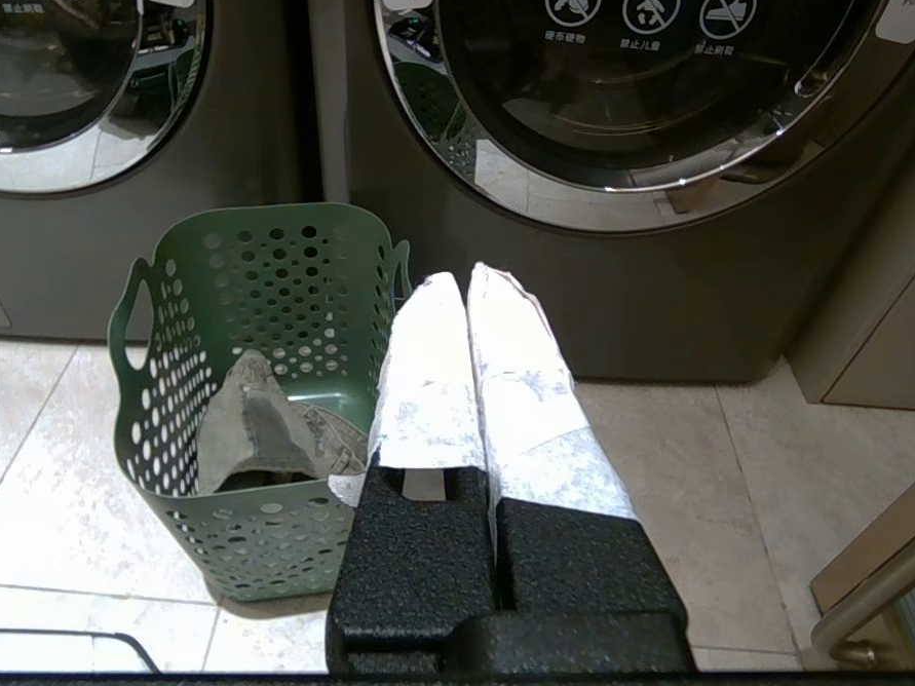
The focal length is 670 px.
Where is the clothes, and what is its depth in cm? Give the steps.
Pixel: (262, 429)
Edge pixels: (201, 422), (354, 426)
Size in the image = sqrt((354 - 201)^2 + (426 - 422)^2) = 153 px
Actual size: about 18.4 cm
Distance = focal length * actual size / size in the image = 670 * 18.4 / 153 = 80.6 cm
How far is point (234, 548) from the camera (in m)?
0.622
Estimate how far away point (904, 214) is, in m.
0.808
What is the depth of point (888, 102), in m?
0.689
